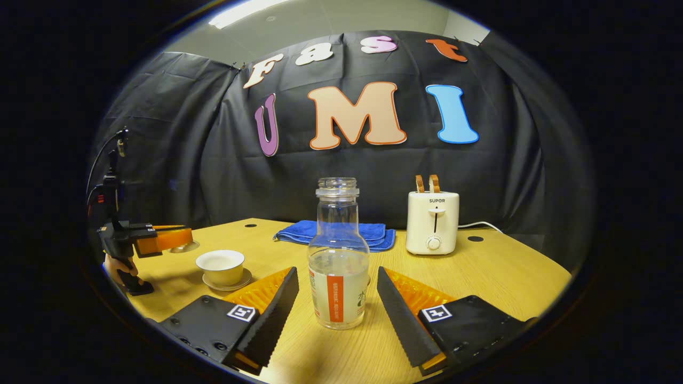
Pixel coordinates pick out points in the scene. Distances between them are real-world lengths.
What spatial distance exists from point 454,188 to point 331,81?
0.662 metres

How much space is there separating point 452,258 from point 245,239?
22.82 inches

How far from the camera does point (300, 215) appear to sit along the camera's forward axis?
0.698 metres

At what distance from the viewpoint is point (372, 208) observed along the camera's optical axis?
58.7 centimetres

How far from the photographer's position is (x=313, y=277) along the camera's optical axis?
0.133 m

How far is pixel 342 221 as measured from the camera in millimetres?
136

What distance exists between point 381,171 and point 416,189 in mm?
136

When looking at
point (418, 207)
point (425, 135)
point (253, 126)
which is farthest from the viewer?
point (253, 126)

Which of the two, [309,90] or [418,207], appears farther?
[309,90]

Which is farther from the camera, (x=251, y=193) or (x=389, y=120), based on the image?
(x=251, y=193)

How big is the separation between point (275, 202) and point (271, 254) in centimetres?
40.1

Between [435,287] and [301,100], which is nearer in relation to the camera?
[435,287]

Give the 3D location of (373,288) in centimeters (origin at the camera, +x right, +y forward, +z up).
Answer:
(5.1, 23.7, -16.9)

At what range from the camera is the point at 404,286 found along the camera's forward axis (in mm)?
108

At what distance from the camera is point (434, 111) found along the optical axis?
0.453 meters

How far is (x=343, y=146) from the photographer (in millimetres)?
585

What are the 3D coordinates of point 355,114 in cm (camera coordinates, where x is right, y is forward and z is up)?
(4.8, 54.8, 33.3)

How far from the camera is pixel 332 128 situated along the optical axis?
58.6 cm

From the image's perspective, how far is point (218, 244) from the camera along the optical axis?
1.309ft

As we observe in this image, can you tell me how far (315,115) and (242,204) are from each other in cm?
63.3

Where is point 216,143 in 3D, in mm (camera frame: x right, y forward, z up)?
(-737, 749, 355)

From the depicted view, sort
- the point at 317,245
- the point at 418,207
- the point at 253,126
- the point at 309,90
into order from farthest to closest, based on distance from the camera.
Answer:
the point at 253,126, the point at 309,90, the point at 418,207, the point at 317,245

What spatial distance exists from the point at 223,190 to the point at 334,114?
0.749 meters
